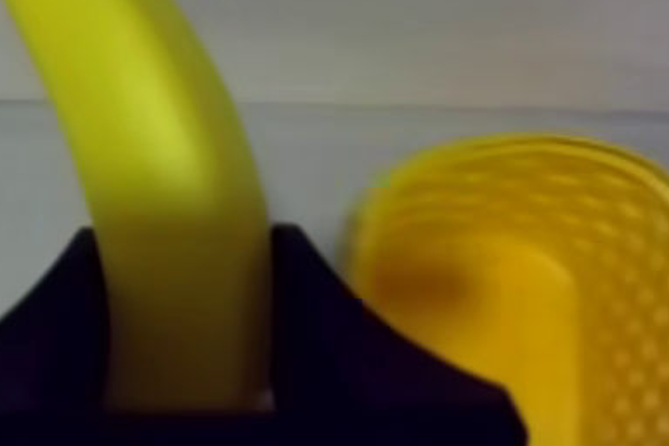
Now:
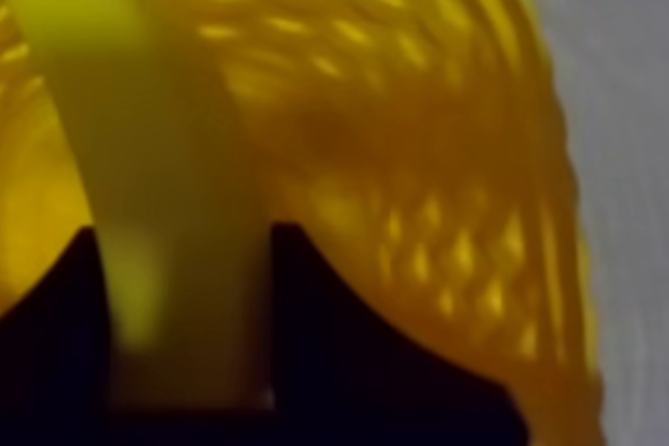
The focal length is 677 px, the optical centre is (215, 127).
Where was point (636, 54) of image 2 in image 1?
out of view
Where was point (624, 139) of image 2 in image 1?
out of view
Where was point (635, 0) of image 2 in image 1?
out of view
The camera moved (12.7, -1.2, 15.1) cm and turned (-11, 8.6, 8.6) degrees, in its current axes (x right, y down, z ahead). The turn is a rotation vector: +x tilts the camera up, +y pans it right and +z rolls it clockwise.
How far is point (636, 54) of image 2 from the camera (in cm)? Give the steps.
Same point in image 1: out of view, so can't triangulate
Depth ≈ 25.2 cm
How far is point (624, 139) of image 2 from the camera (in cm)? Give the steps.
Same point in image 1: out of view, so can't triangulate
Depth ≈ 24.1 cm
